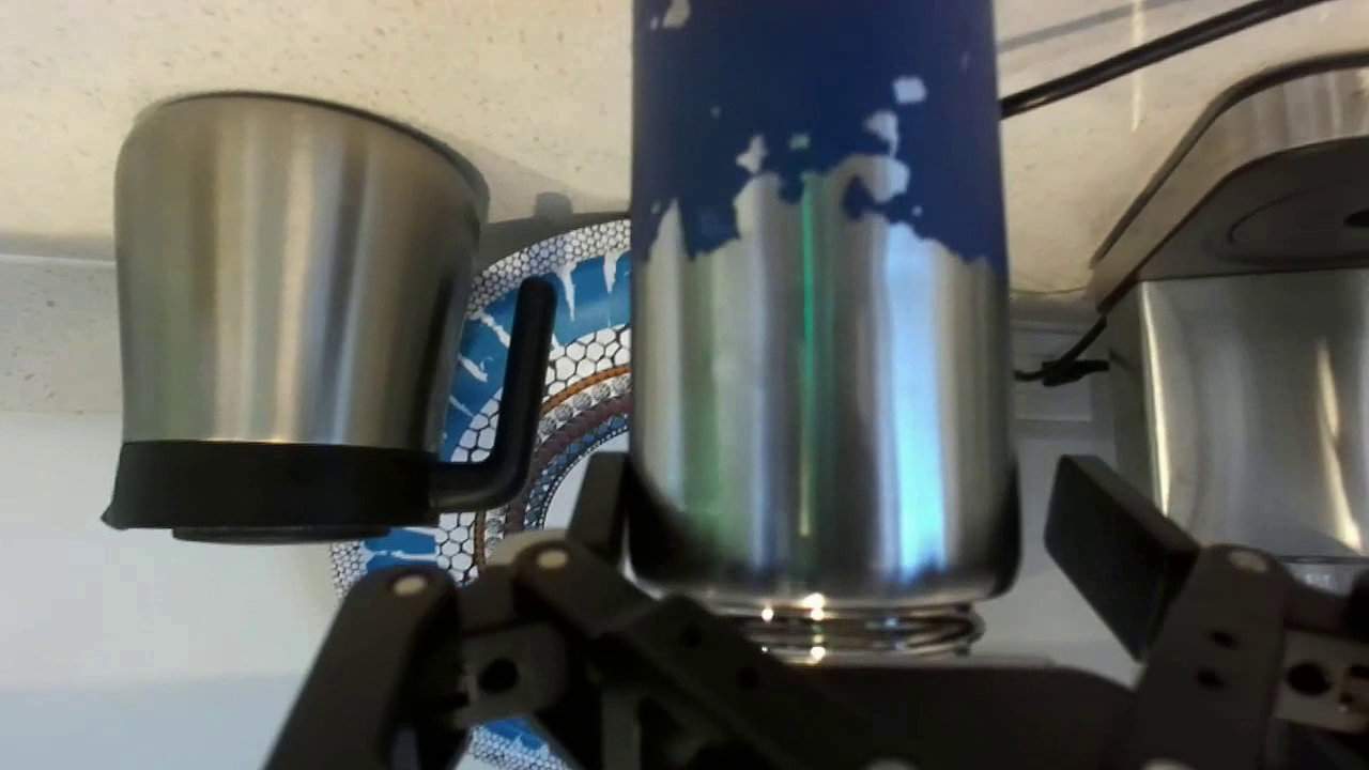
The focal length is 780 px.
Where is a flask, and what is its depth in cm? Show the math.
Pixel: (818, 352)
Edge pixels: (633, 327), (1009, 327)
Apparent size = 1009 - 633 = 376 px
Real size ≈ 6.9 cm
Depth = focal length · real size / apparent size = 780 · 6.9 / 376 = 14.3 cm
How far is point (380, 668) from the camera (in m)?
0.090
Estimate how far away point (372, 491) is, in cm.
32.5
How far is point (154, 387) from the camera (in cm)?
31.4
